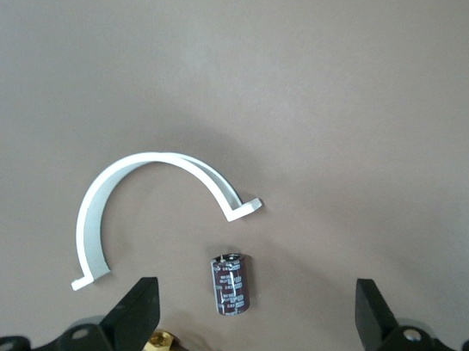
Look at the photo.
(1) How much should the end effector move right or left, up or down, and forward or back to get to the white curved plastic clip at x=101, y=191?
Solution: Left by 15.6cm, then up by 2.9cm, then forward by 15.2cm.
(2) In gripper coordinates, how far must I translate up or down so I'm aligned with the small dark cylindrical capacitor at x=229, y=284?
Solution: Down by 4.5cm.
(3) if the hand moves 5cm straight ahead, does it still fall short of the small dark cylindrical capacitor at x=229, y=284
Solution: Yes.
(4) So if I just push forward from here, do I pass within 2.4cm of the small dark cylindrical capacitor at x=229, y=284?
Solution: No.
